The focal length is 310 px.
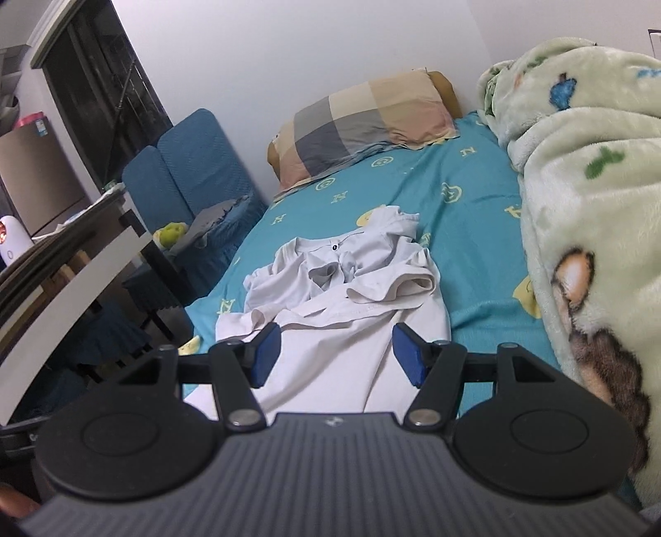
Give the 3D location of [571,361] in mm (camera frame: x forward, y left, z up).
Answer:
(186, -194, -85)

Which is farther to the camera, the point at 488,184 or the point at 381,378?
the point at 488,184

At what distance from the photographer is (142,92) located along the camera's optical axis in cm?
133.9

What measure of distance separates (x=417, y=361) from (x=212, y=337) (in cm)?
50.4

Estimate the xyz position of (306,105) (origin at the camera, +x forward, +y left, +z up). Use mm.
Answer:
(1282, 134, 697)

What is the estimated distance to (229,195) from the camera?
4.874 feet

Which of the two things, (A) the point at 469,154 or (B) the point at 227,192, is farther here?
(B) the point at 227,192

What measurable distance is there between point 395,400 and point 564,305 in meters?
0.17

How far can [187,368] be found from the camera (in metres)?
0.09

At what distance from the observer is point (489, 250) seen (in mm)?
424

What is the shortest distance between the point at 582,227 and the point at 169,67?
1.76m

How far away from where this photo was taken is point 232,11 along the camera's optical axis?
1045mm

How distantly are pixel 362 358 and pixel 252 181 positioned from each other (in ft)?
4.53

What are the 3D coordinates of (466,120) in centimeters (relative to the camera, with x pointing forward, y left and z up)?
(95.3, -46.9, 48.9)

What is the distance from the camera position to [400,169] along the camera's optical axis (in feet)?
2.69

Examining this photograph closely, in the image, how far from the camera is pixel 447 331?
30.3 cm

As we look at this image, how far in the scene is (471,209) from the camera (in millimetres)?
531

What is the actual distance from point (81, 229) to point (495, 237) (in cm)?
101.9

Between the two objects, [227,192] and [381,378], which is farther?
[227,192]

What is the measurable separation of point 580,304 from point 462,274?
24.2 centimetres

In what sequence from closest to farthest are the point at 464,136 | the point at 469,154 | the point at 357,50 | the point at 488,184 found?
the point at 488,184
the point at 469,154
the point at 464,136
the point at 357,50

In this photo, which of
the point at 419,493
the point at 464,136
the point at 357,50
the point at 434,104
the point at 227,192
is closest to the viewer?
the point at 419,493

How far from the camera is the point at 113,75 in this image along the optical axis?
4.277 feet
